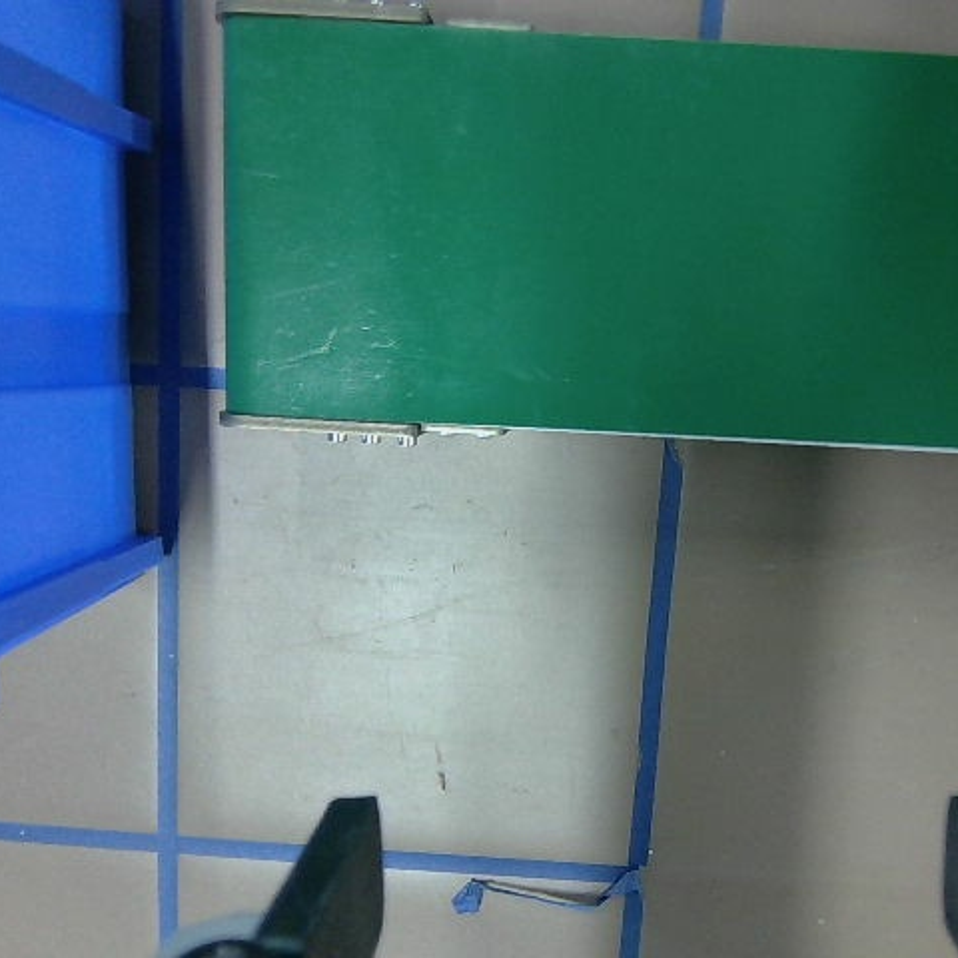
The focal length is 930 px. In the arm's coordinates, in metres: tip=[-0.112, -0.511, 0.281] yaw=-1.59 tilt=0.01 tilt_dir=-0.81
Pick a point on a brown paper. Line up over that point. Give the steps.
Brown paper: pixel (853, 639)
Where the gripper would land: (625, 538)
Error right in the image ≈ 0.111 m
Error up in the image ≈ -0.054 m
Image right, in the arm's axes = (cos(yaw), sin(yaw)) = (cos(-1.59), sin(-1.59)) = (-0.019, -1.000)
Image up, in the arm's axes = (-sin(yaw), cos(yaw)) = (1.000, -0.019)
Move = error right * image right + error up * image up = 0.111 * (-0.019, -1.000) + (-0.054) * (1.000, -0.019) = (-0.056, -0.110) m
New position = tip + move = (-0.112, -0.511) + (-0.056, -0.110) = (-0.168, -0.621) m
Distance to move = sqrt((-0.056)^2 + (-0.110)^2) = 0.123 m
Lined up already (within 0.02 m)? 0.123 >= 0.02, so no
